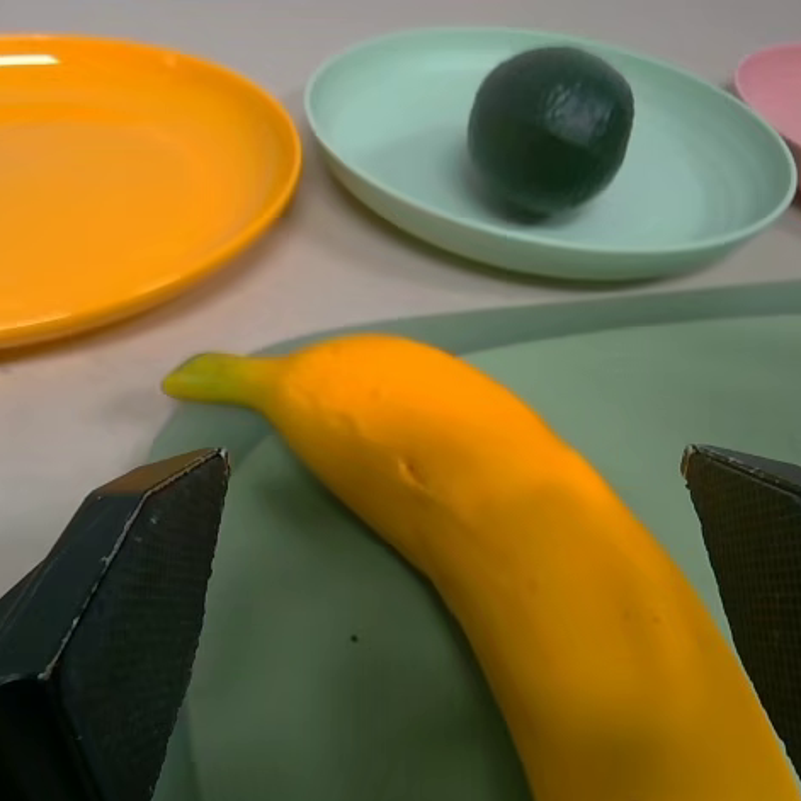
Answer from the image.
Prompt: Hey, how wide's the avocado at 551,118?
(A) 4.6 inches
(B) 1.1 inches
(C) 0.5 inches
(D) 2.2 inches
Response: (D) 2.2 inches

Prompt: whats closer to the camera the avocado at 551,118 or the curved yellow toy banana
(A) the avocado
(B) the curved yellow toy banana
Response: (B) the curved yellow toy banana

